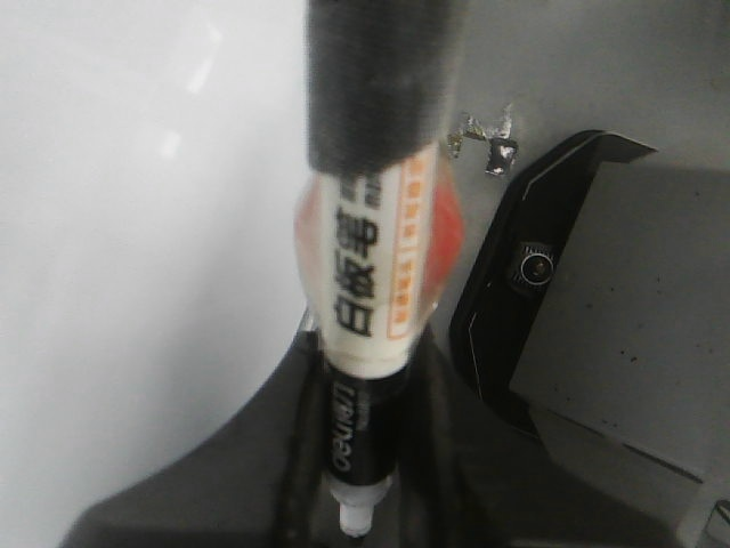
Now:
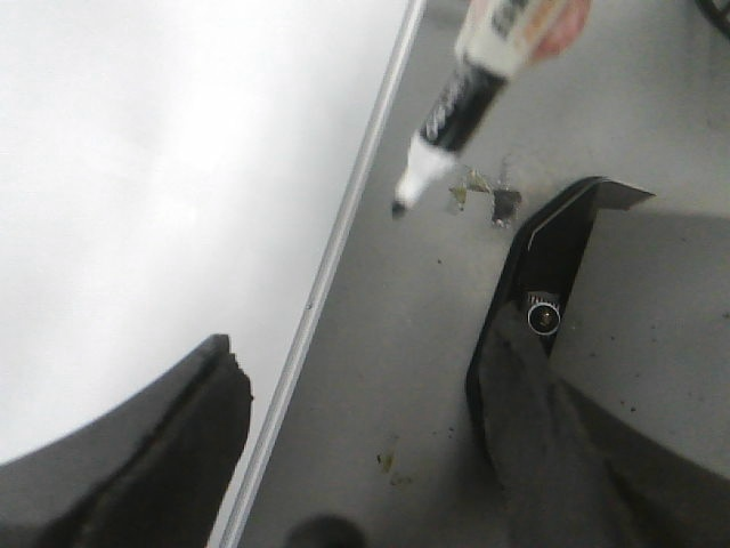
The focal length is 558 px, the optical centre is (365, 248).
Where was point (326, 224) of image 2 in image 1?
hidden
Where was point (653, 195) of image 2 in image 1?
[655, 151]
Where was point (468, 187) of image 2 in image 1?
[464, 134]
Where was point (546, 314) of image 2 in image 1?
[540, 264]
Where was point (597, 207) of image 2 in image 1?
[598, 159]
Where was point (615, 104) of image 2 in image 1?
[619, 56]
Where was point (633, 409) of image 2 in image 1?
[634, 358]
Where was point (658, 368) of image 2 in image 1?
[663, 320]
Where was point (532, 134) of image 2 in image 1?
[533, 81]
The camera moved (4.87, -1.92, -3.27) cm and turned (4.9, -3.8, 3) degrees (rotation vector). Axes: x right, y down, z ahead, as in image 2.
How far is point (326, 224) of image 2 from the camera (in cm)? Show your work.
Same point in image 1: hidden, so can't triangulate
Estimated depth: about 41.6 cm
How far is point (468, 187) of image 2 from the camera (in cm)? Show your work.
Same point in image 1: (464, 134)
Lens distortion: small
Without the rotation = (464, 134) rotated by (-4.9, 3.8, -3) degrees = (496, 176)
Shift in x = 496 - 468 = 28 px
Pixels from centre = 496 - 365 = 131 px
Depth = (focal length * move right - pixels from centre * move ahead) / shift = (558 * 4.87 - 131 * (-3.27)) / 28 = (2717.46 - (-428.37)) / 28 = 3145.83 / 28 = 112.4 cm
